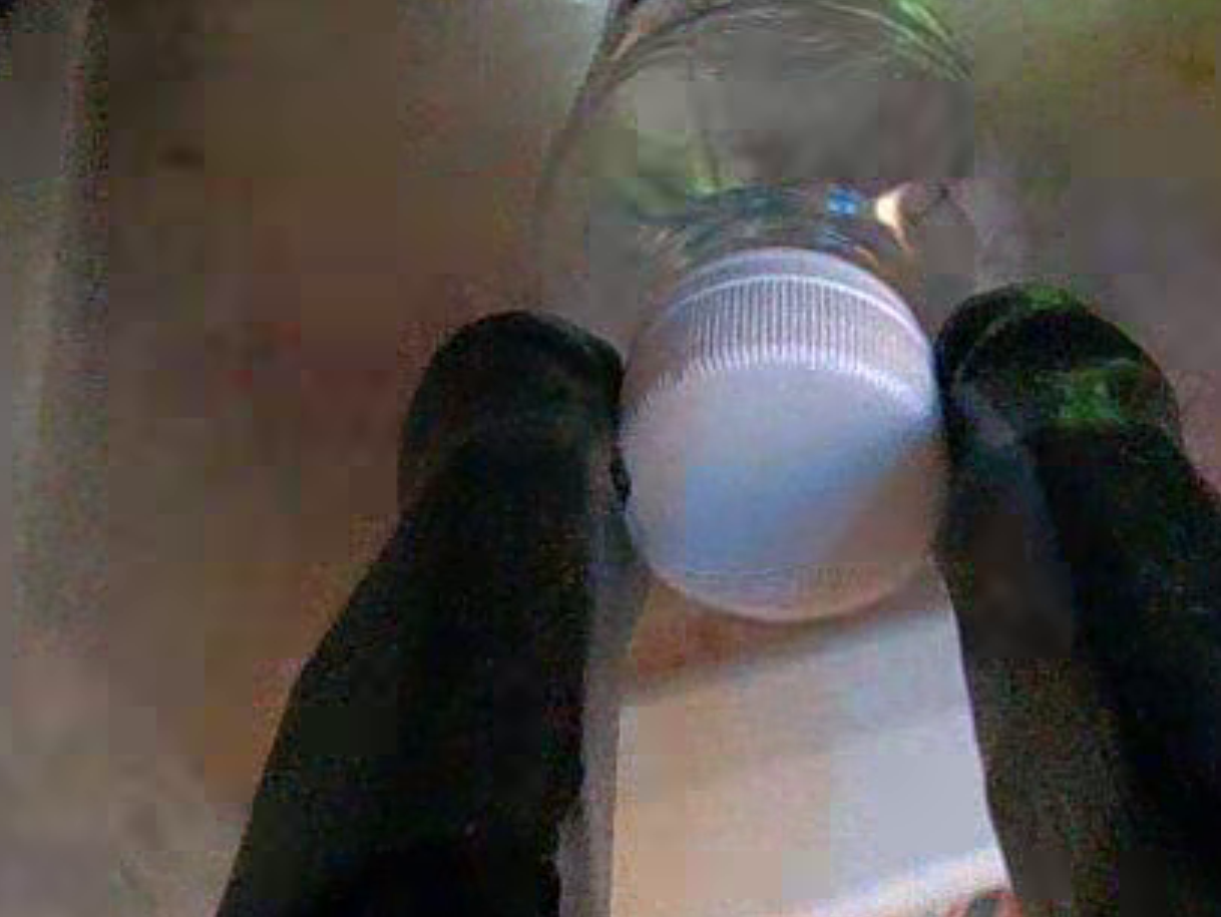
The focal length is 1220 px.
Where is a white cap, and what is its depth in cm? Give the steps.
Location: (783, 398)
Opposite edges: (783, 251), (783, 617)
Size in pixels = 617 − 251 = 366 px
Physical size ≈ 2.8 cm
Depth = focal length × physical size / size in pixels = 1220 × 2.8 / 366 = 9.3 cm
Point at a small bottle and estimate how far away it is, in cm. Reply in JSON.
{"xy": [756, 230], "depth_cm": 10.5}
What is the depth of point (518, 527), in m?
0.069
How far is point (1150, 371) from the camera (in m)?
0.084
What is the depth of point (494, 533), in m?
0.068
